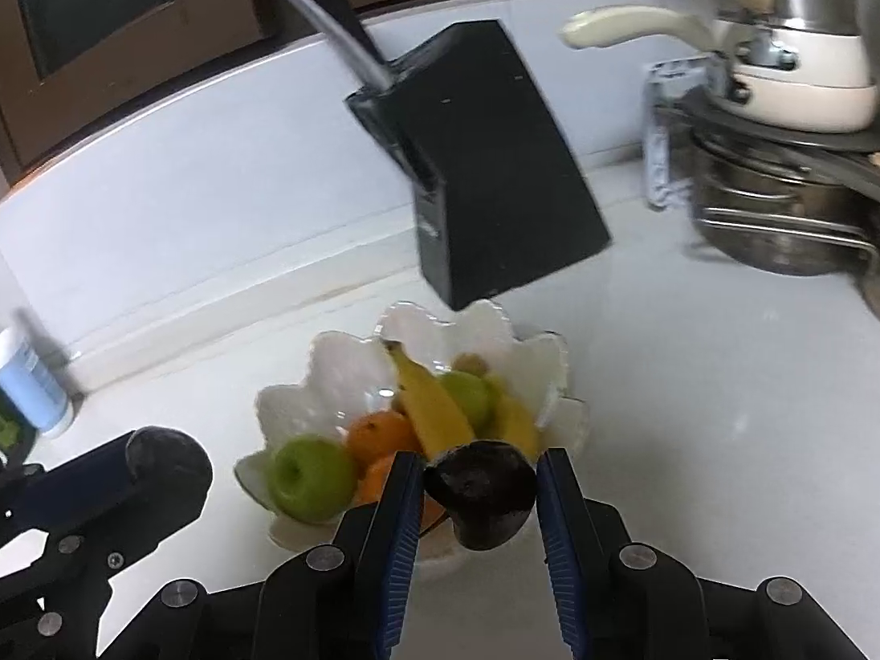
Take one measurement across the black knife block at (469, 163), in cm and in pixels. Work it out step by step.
Physical size ~ 12.6 cm
Edges: (413, 189), (556, 124)
Size in pixels = sqrt((556 - 413)**2 + (189 - 124)**2) = 157 px
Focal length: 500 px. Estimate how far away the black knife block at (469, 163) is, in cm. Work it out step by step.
Distance from the camera = focal length * physical size / size in pixels = 500 * 12.6 / 157 = 40.1 cm
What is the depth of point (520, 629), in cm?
21.5
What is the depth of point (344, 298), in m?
0.483
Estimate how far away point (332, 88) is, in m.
0.389
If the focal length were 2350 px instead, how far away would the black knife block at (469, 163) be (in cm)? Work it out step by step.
Distance from the camera = focal length * physical size / size in pixels = 2350 * 12.6 / 157 = 188.6 cm
